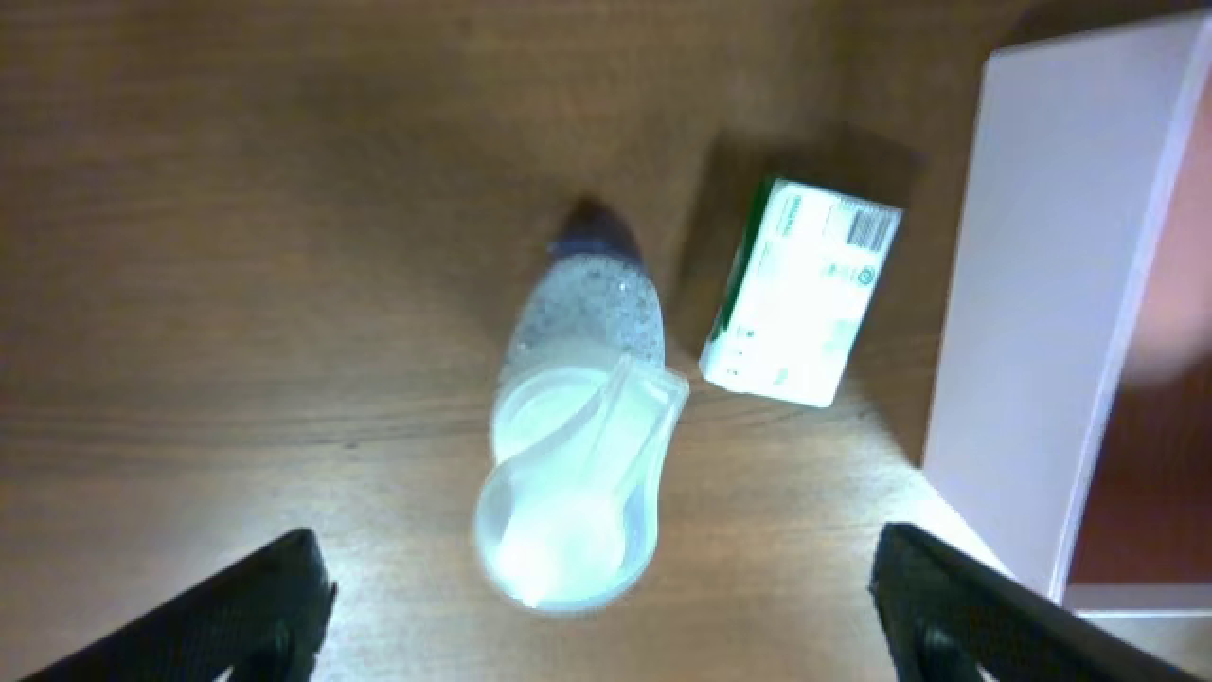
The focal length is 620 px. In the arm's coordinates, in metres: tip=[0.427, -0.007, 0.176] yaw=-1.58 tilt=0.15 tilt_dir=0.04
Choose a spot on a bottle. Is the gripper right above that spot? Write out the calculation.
Bottle: at (553, 493)
Where the gripper would land: (605, 473)
Gap right in the image ≈ -0.010 m
Gap up in the image ≈ -0.003 m
Image right, in the arm's axes = (cos(yaw), sin(yaw)) = (cos(-1.58), sin(-1.58)) = (-0.009, -1.000)
Image up, in the arm's axes = (-sin(yaw), cos(yaw)) = (1.000, -0.009)
Move = gap right × image right + gap up × image up = -0.010 × (-0.009, -1.000) + (-0.003) × (1.000, -0.009) = (-0.003, 0.010) m
Goal = tip + move = (0.427, -0.007) + (-0.003, 0.010) = (0.424, 0.003) m
Distance to move = √((-0.003)² + 0.010²) = 0.010 m
Lined up (within 0.02 m)? 0.010 < 0.02, so yes
